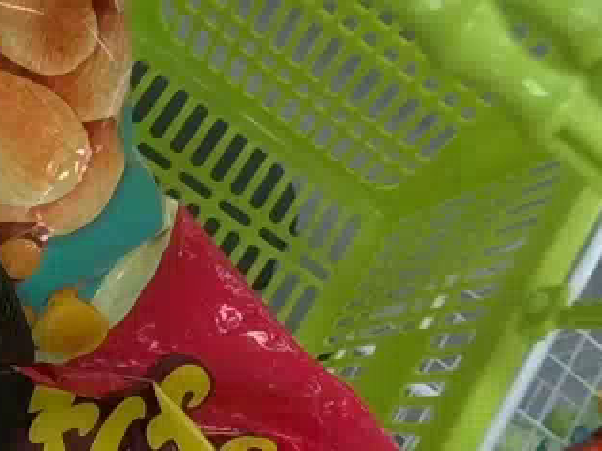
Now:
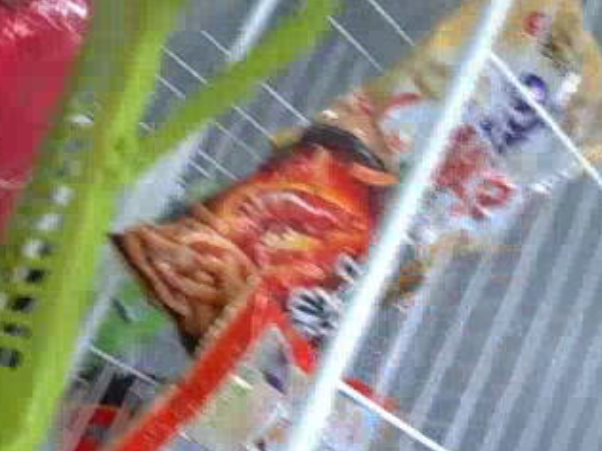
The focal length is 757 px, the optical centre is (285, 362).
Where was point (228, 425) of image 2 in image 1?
out of view
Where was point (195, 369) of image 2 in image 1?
out of view
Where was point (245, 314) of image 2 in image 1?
out of view
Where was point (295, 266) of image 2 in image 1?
out of view
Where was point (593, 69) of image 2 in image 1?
out of view
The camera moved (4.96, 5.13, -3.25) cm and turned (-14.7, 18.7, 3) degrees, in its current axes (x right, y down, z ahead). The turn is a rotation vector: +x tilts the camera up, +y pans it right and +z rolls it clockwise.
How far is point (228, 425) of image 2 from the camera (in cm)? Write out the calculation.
Match in image 1: out of view, so can't triangulate
Depth by eye ≈ 48.9 cm
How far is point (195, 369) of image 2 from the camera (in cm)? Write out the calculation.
Match in image 1: out of view, so can't triangulate
Depth by eye ≈ 47.9 cm
